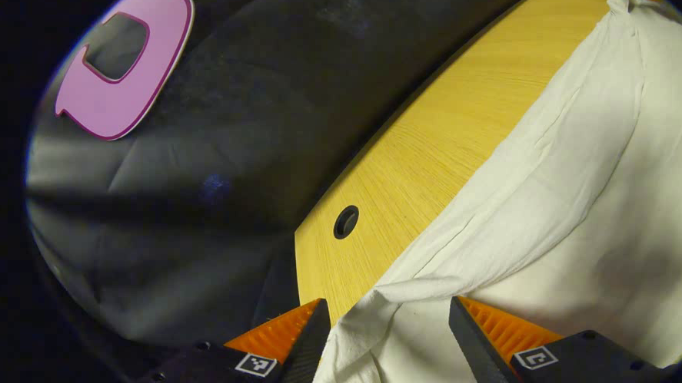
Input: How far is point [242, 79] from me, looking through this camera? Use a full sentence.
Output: The estimated depth of point [242, 79] from the camera is 0.307 metres.
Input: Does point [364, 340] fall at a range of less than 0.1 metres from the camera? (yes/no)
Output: No
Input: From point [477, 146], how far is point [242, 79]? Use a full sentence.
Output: The segment joining point [477, 146] and point [242, 79] has a length of 0.326 metres.
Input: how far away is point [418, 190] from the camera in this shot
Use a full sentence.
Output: The camera is separated from point [418, 190] by 0.248 metres.
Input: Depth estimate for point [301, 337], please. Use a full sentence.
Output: The depth of point [301, 337] is 0.096 metres.
